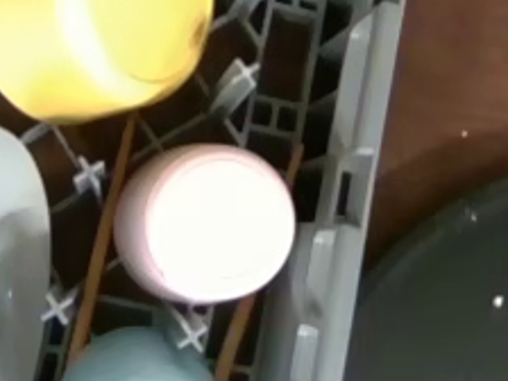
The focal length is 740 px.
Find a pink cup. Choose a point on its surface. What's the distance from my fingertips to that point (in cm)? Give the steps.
Where the fingertips would meet: at (194, 378), depth ≈ 9.5 cm
Pink cup: at (207, 209), depth ≈ 27.8 cm
Ahead = object depth - fingertip depth = 27.8 - 9.5 = 18.3 cm
Right of the fingertips ≈ 0.3 cm
Down from the fingertips ≈ 0.1 cm
Total distance = √(ahead² + right² + down²) = √(18.3² + 0.3² + 0.1²) = 18.3 cm
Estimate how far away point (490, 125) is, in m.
0.419
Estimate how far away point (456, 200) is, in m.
0.397
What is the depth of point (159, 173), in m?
0.284
